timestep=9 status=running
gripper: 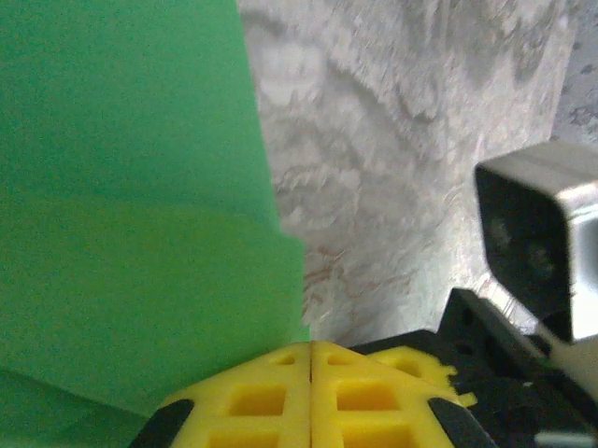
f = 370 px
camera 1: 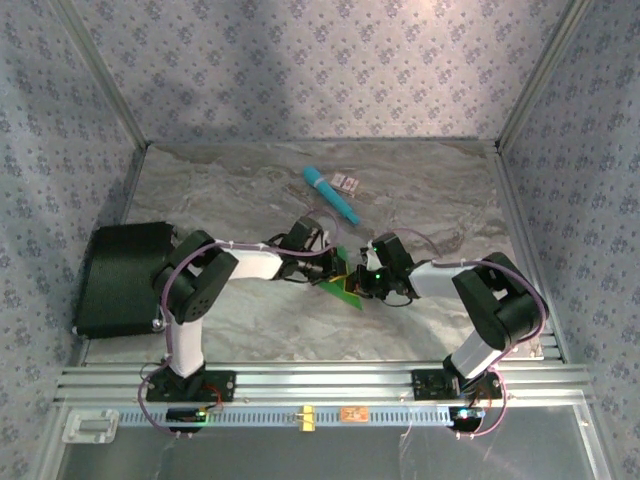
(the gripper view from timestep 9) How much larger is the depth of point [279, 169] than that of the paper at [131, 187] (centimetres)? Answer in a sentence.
Point [279, 169] sits deeper in the scene than the paper at [131, 187], by 3 centimeters.
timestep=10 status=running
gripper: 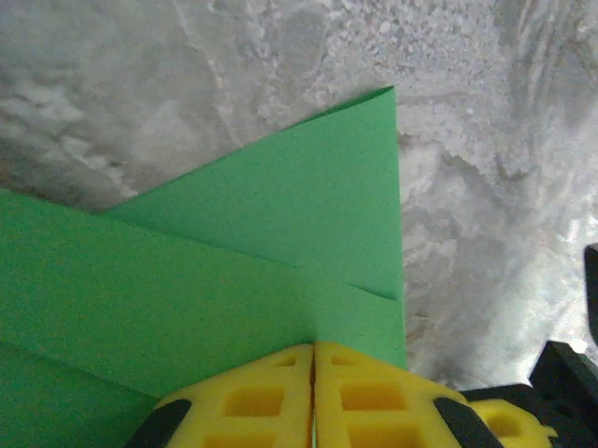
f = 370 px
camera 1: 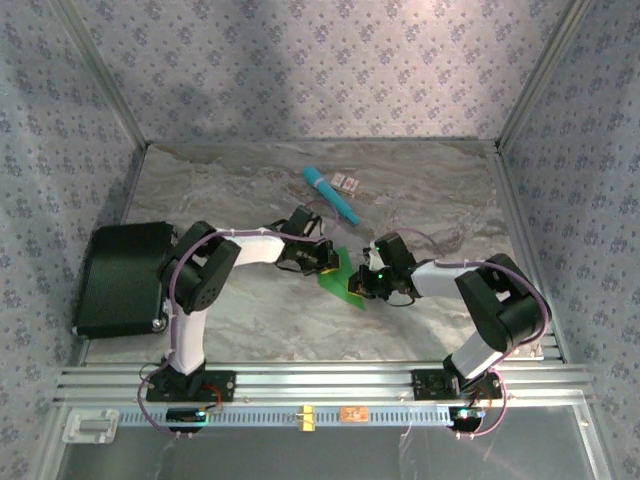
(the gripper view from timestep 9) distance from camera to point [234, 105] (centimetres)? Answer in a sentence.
The camera is separated from point [234, 105] by 8 centimeters.
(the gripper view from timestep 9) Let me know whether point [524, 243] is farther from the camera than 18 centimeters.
No
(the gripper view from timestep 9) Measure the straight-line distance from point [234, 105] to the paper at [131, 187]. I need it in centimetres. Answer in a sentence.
The actual distance between point [234, 105] and the paper at [131, 187] is close to 3 centimeters.
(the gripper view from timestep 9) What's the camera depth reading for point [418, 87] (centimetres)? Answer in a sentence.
The depth of point [418, 87] is 14 centimeters.
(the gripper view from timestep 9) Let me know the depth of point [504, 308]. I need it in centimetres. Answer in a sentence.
The depth of point [504, 308] is 49 centimeters.
